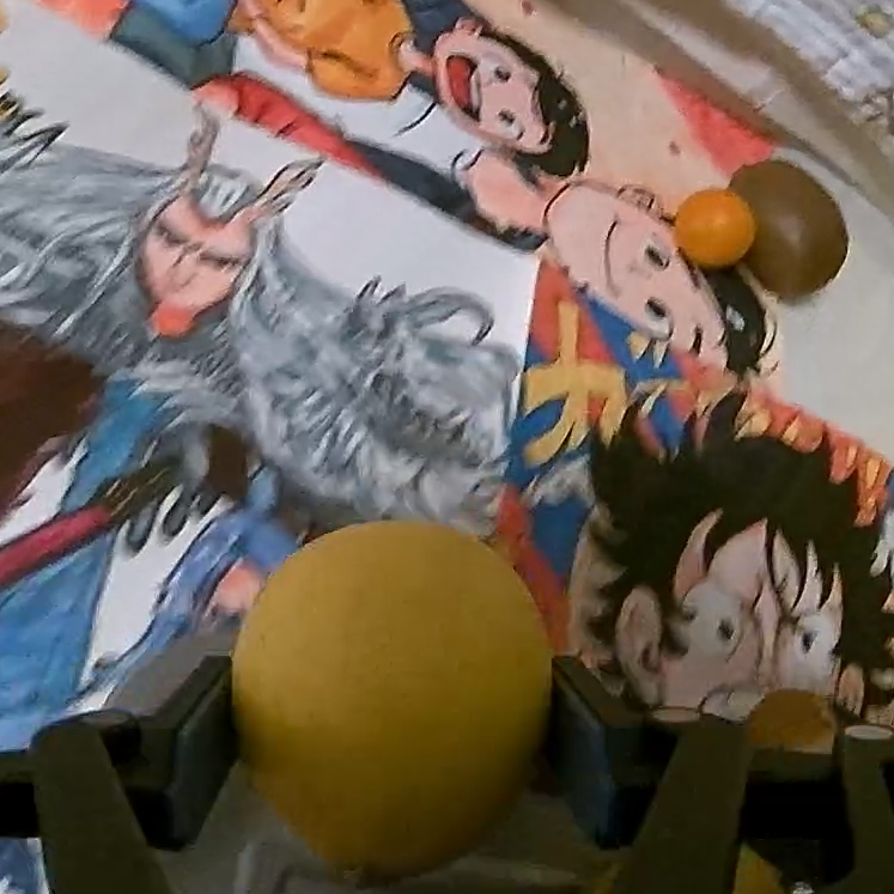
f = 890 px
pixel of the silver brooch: No silver brooch visible.
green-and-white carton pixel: Green-and-white carton not visible.
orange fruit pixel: (715, 227)
